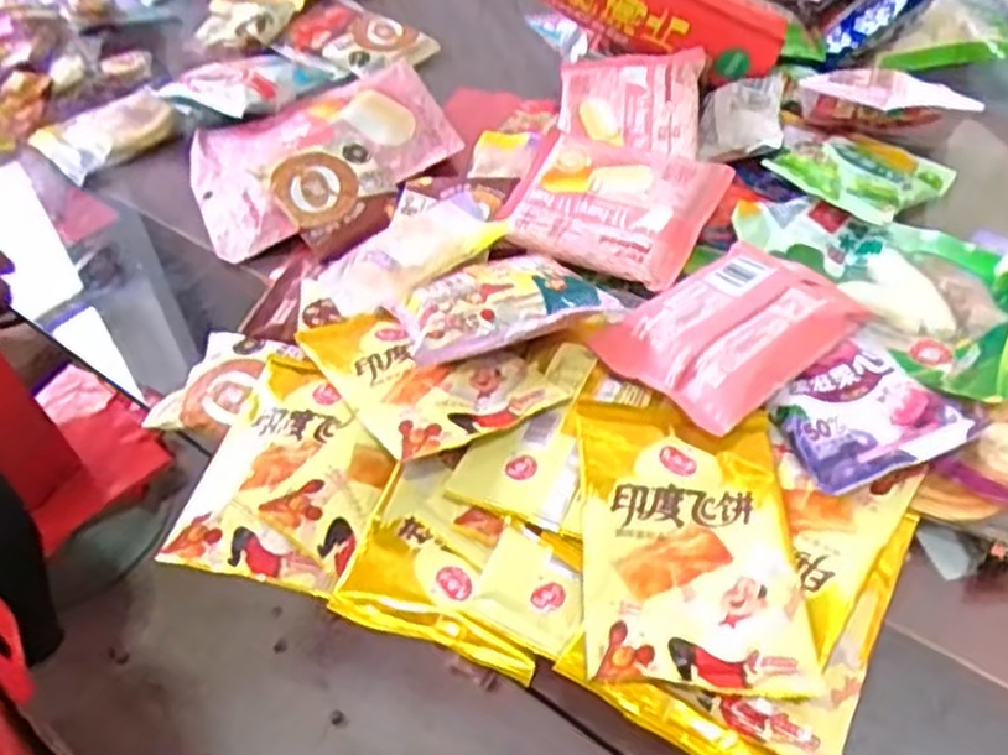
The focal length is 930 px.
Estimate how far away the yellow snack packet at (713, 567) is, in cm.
45.6
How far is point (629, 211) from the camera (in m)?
0.612
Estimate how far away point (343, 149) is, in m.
0.697
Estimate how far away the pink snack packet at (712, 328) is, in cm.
53.0
